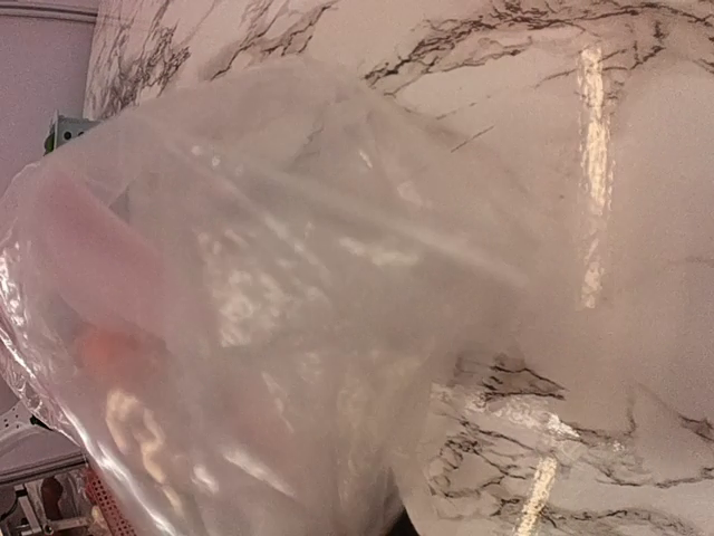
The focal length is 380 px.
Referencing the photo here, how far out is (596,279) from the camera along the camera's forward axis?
0.308ft

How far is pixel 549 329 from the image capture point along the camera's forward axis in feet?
0.344

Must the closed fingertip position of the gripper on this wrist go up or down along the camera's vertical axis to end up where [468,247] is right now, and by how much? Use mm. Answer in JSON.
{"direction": "up", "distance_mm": 58}

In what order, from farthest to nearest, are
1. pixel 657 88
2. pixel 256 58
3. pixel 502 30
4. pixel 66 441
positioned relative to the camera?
pixel 66 441 > pixel 256 58 > pixel 502 30 > pixel 657 88

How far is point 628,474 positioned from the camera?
0.086 m

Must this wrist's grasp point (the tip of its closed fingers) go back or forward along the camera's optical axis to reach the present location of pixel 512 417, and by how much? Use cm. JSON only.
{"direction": "forward", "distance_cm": 2.1}

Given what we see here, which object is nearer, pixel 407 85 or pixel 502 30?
pixel 502 30

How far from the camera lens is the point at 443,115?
0.121m

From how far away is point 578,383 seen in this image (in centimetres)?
9.9

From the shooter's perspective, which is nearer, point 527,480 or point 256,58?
point 527,480

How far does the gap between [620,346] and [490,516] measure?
84 mm

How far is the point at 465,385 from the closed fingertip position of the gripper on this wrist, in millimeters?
53

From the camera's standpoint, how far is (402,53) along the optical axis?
12.8cm

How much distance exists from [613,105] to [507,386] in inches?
3.67

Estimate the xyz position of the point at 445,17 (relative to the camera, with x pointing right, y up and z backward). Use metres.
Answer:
(0.035, 0.088, -0.114)

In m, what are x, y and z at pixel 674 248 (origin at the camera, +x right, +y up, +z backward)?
(0.087, 0.004, -0.077)

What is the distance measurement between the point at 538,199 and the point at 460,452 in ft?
0.310

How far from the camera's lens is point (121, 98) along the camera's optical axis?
381 millimetres

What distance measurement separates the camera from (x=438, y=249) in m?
0.126

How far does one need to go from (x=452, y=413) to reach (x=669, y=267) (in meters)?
0.089

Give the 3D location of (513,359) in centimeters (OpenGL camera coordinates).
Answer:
(5.3, -3.0, -11.3)

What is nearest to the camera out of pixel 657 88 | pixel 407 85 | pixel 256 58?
pixel 657 88

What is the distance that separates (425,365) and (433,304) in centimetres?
2.3

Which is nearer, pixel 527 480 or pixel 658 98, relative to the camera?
pixel 658 98

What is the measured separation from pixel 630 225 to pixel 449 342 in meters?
0.071

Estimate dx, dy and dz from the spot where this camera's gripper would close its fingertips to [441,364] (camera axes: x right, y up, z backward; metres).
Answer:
(0.032, 0.016, -0.038)

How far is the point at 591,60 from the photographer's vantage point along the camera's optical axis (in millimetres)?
85
